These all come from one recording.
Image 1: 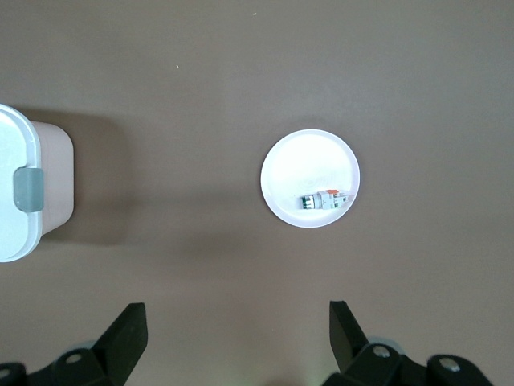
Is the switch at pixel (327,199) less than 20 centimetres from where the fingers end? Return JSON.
{"answer": false}
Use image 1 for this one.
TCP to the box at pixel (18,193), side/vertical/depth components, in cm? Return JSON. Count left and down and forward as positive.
{"left_cm": 33, "down_cm": -3, "forward_cm": 29}
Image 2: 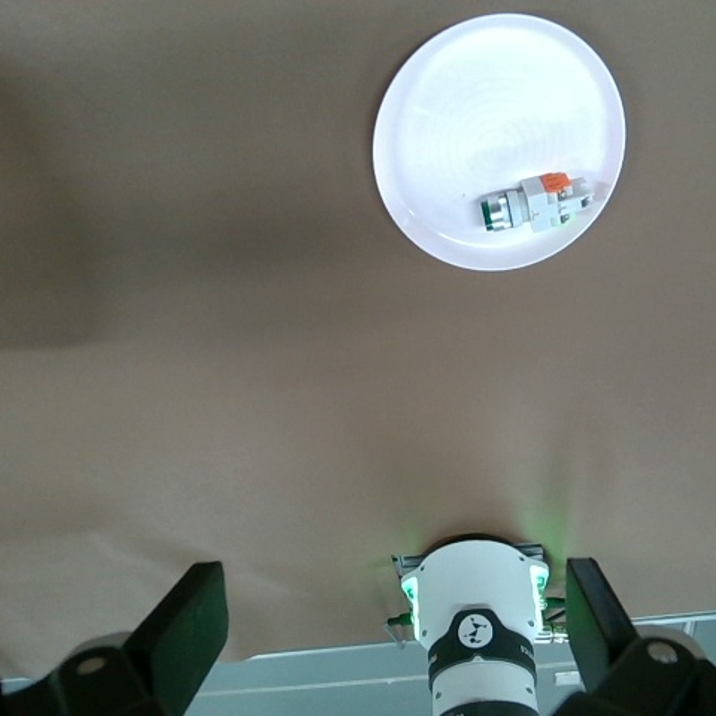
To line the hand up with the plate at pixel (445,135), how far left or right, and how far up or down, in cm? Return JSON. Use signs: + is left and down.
{"left_cm": -2, "down_cm": -19}
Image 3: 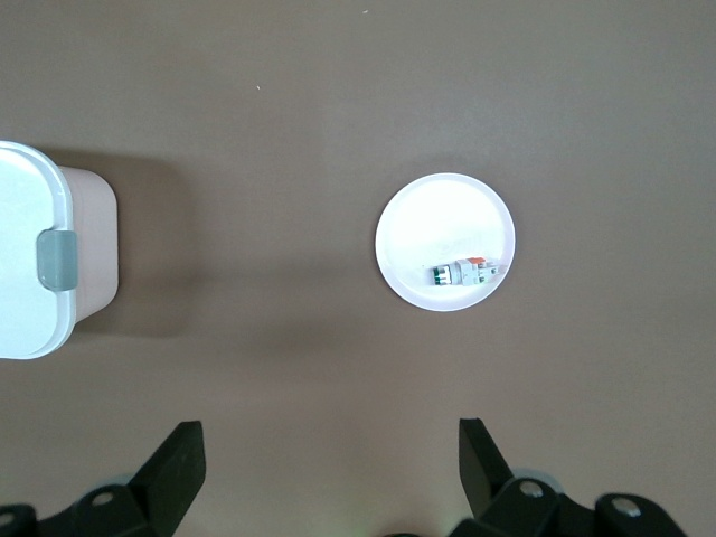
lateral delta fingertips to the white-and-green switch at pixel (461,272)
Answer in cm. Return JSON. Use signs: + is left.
{"left_cm": -15}
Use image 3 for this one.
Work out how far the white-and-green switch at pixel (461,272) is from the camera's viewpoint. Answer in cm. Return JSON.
{"answer_cm": 56}
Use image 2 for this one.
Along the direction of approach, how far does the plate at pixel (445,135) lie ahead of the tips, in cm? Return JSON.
{"answer_cm": 29}
